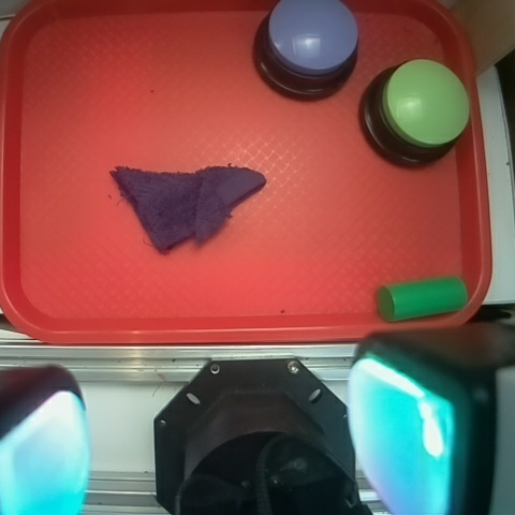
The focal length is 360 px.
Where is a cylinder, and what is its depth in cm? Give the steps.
Position in the image: (421, 299)
Endpoints: (377, 305), (466, 292)
Span in pixels = √((466 − 377)² + (305 − 292)²) = 90 px
Physical span ≈ 7.1 cm
Distance = focal length × physical span ÷ span in pixels = 360 × 7.1 ÷ 90 = 28.4 cm
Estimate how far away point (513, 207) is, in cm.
30.1
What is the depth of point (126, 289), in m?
0.29
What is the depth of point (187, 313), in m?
0.29
